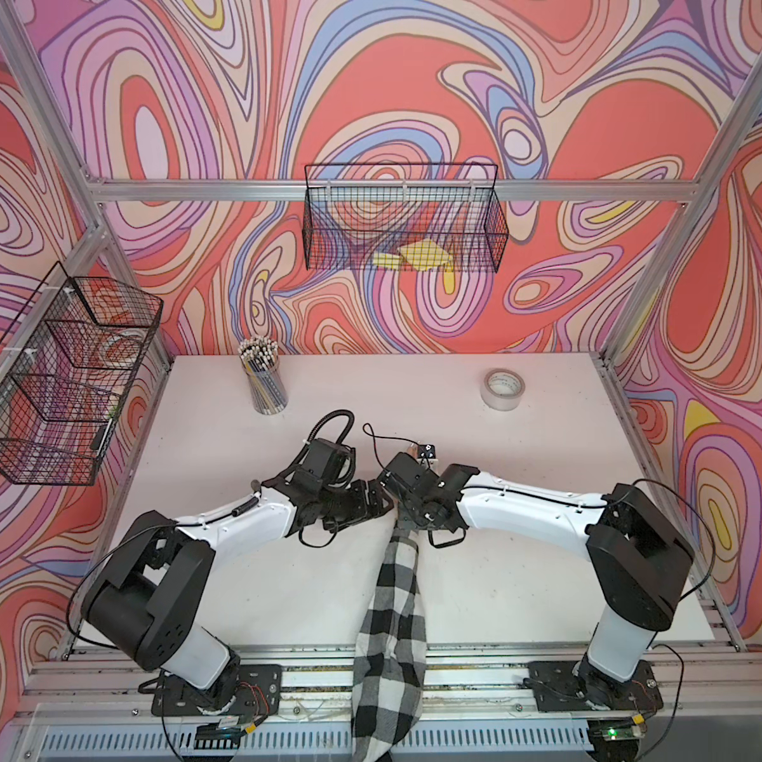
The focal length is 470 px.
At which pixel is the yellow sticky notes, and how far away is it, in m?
(424, 254), 0.926 m
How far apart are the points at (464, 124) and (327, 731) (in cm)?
105.1
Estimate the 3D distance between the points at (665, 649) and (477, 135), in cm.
90.7
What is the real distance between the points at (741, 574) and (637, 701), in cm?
31.8
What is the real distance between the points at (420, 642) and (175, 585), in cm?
49.6
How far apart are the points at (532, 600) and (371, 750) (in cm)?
37.3
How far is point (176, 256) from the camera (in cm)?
103.8
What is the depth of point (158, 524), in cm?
47.8
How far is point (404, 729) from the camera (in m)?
0.693
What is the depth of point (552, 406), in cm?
112.7
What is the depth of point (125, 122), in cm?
83.2
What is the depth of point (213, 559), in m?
0.465
